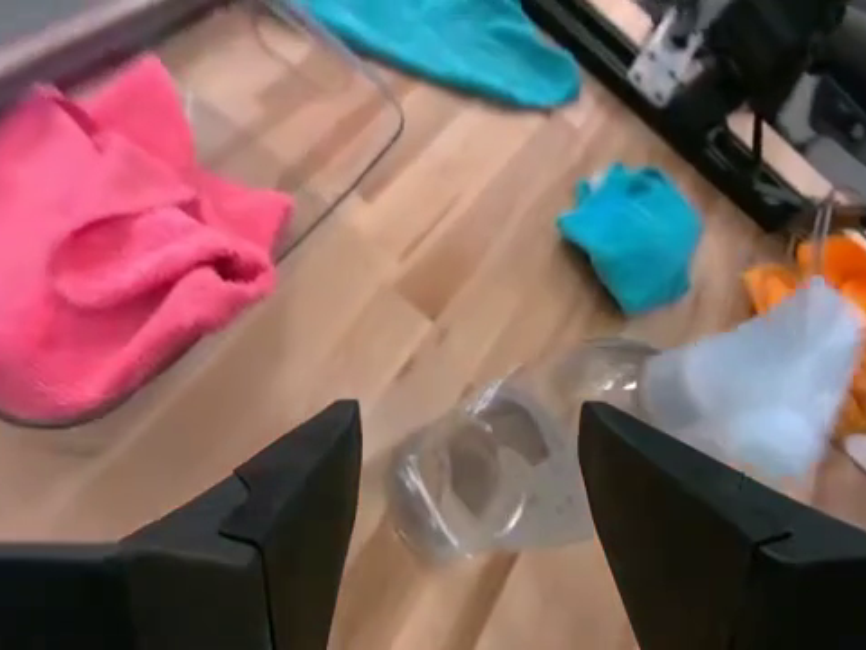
side-to-side offset of the teal towel located at column 630, row 224 from fingertips
The TCP must translate sideways to align with the teal towel located at column 630, row 224, by 6.2 inches right.

I need the approach-axis distance from the fingertips to the pink towel located at column 85, row 253.
Along the gripper's pointing direction, the pink towel located at column 85, row 253 lies ahead of the fingertips by 6.5 inches.

Does the TCP fall short of the teal towel located at column 630, row 224 after 37 inches along its heading? Yes or no?
no

Horizontally speaking, is the pink towel located at column 85, row 253 right of the tool tip? Yes or no?
no

